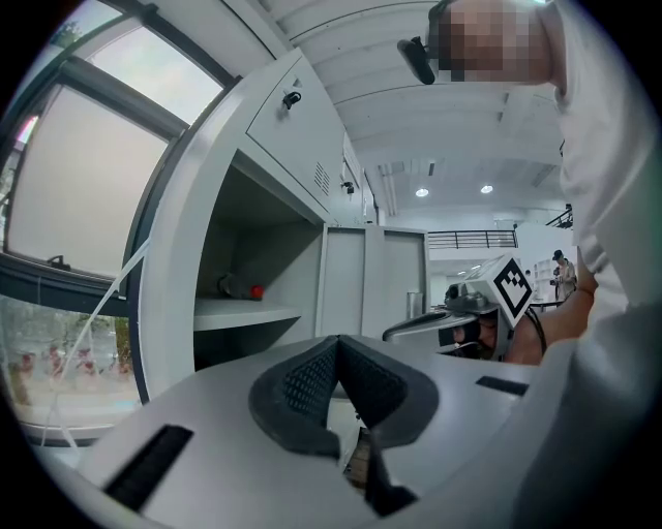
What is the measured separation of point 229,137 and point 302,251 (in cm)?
30.6

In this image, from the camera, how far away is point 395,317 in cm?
34.1

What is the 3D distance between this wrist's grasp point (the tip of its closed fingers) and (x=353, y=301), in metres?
0.247

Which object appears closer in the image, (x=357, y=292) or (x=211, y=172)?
(x=211, y=172)

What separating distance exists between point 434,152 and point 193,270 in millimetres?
2058

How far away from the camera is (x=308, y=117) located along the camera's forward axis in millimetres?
301

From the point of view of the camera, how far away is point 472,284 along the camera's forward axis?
6.82 inches

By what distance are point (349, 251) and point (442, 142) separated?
1.907 metres

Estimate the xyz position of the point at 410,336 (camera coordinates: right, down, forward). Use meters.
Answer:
(0.087, 0.084, 0.155)

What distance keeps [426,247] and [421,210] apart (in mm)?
6503

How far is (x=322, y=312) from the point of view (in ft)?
1.159

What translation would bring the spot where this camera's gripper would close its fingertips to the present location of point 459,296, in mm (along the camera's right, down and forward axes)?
(172, -5, 72)

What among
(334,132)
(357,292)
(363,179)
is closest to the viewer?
(357,292)

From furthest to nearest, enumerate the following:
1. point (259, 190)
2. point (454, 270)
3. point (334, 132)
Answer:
point (454, 270) > point (334, 132) > point (259, 190)

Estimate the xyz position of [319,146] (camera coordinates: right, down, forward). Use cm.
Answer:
(-3.4, -30.3, 35.2)

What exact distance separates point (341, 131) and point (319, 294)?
0.612 m

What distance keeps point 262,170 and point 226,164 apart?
0.065 meters

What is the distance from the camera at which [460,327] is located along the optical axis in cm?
14.0

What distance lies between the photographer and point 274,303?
0.425 meters

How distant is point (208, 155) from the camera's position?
0.414 feet

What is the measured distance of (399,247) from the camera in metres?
0.373

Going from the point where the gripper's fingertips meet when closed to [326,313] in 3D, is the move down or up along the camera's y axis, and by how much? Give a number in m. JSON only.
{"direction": "down", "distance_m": 0.067}

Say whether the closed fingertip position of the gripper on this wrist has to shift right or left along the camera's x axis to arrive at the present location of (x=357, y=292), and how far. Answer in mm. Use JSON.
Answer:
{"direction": "right", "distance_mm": 50}

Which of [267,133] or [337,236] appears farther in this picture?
[337,236]

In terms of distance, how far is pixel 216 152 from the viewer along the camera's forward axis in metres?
0.134

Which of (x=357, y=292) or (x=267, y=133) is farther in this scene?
(x=357, y=292)

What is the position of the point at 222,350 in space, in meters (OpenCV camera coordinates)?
(-0.411, 0.335, 0.470)
